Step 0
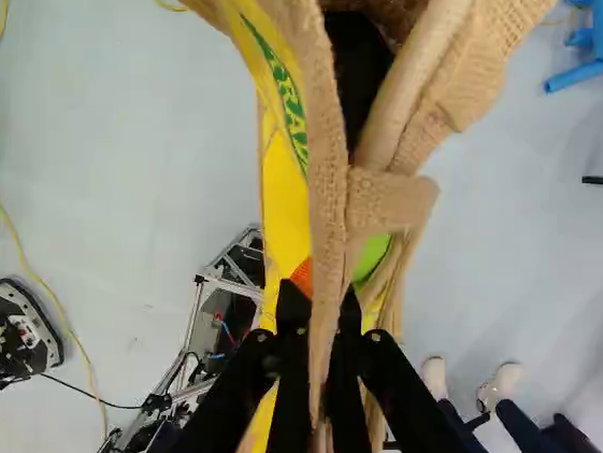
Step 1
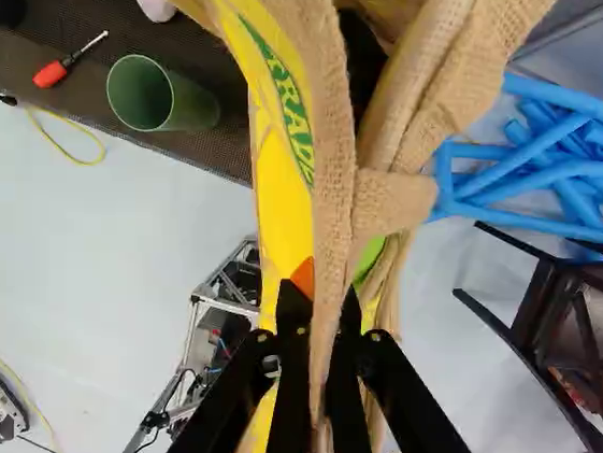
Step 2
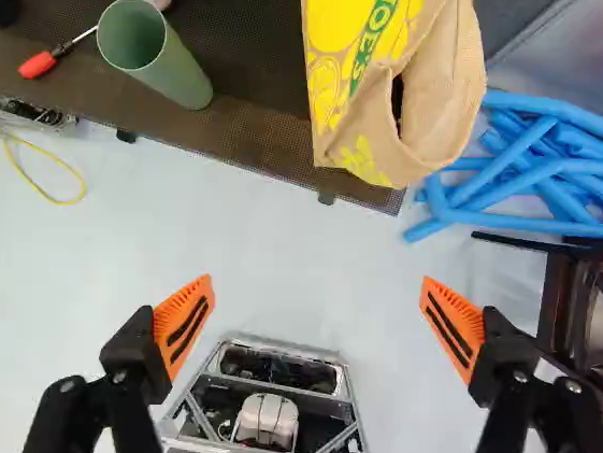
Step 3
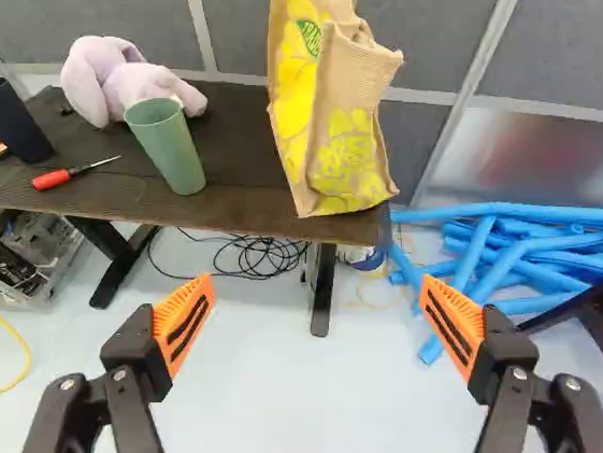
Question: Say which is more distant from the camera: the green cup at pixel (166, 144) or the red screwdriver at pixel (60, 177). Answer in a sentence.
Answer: In this photo, of the green cup at pixel (166, 144) and the red screwdriver at pixel (60, 177), the more distant one is the red screwdriver.

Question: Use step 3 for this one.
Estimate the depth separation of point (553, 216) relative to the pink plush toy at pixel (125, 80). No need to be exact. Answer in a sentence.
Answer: The extra depth of point (553, 216) over the pink plush toy at pixel (125, 80) is 0.43 meters.

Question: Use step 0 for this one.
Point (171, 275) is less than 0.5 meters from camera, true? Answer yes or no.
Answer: no

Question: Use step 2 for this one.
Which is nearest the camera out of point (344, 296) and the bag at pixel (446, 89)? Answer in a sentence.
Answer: Out of point (344, 296) and the bag at pixel (446, 89), closest to the camera is the bag at pixel (446, 89).

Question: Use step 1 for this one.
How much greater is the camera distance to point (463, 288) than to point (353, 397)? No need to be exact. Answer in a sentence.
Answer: Along the optical axis, point (463, 288) is offset behind point (353, 397) by 1.12 meters.

